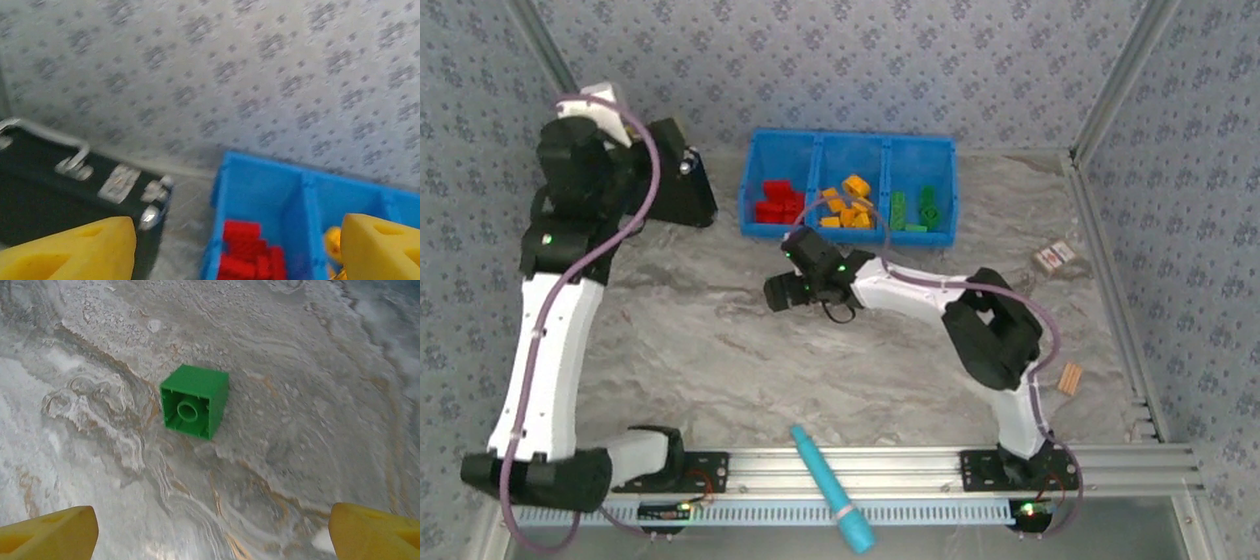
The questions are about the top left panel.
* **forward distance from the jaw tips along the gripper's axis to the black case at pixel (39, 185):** 19.5 centimetres
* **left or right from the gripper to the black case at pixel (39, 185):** left
